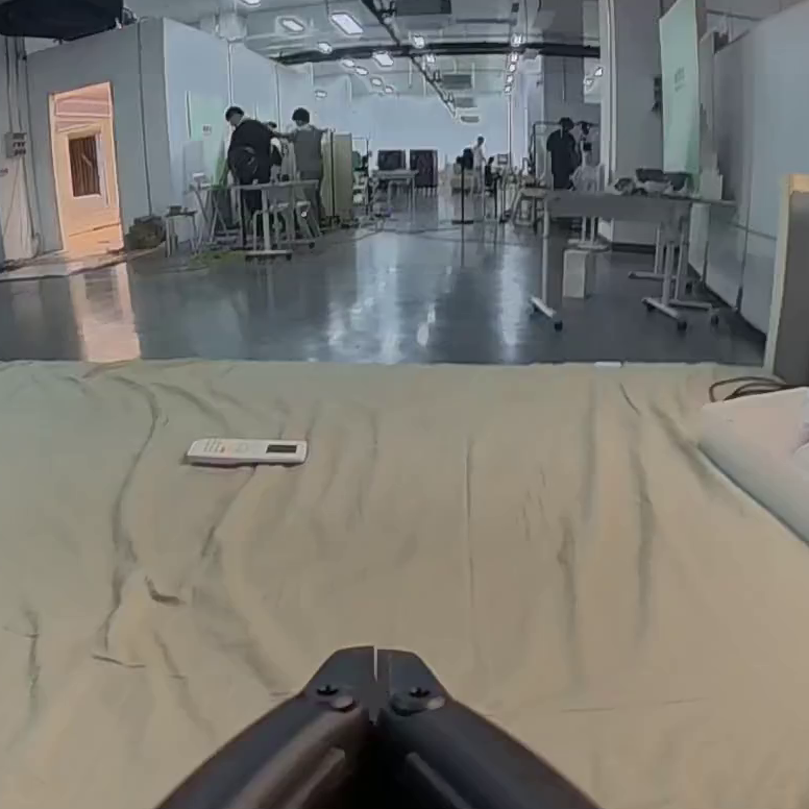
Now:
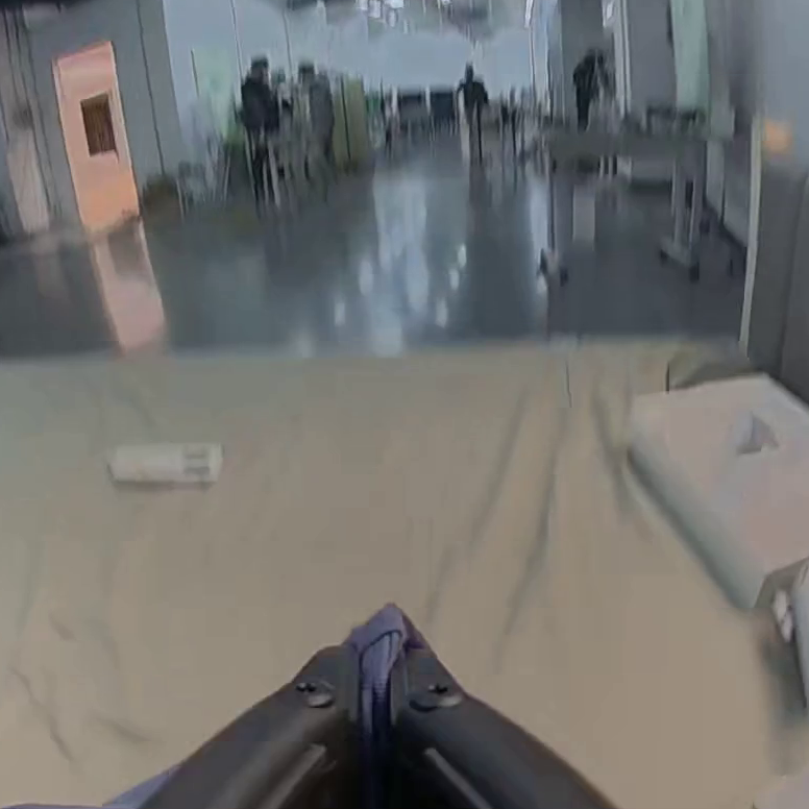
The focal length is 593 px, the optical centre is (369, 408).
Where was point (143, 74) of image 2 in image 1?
[138, 114]
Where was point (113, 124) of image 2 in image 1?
[99, 163]
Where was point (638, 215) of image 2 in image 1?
[620, 276]
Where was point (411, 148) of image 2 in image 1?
[391, 206]
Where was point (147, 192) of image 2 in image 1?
[133, 230]
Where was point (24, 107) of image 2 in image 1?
[16, 137]
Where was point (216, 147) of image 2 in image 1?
[205, 191]
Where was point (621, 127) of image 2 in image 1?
[616, 187]
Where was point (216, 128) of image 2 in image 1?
[206, 172]
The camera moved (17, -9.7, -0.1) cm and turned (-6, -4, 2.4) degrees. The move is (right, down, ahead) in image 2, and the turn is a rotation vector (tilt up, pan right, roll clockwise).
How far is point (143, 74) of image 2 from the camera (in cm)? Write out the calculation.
Same point in image 1: (138, 114)
Lens distortion: too large to triangulate
Estimated depth ≈ 603.1 cm
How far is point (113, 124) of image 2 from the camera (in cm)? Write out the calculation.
Same point in image 1: (99, 163)
Lens distortion: too large to triangulate
Estimated depth ≈ 629.9 cm
